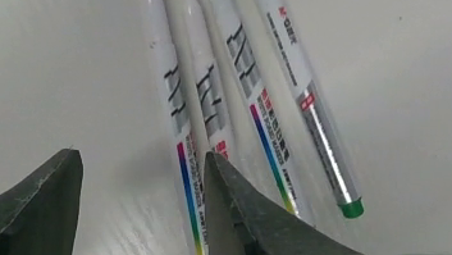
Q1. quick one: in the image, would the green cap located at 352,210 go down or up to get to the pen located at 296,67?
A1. up

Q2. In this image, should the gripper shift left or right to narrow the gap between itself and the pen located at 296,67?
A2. right

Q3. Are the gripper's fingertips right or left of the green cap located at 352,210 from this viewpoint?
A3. left

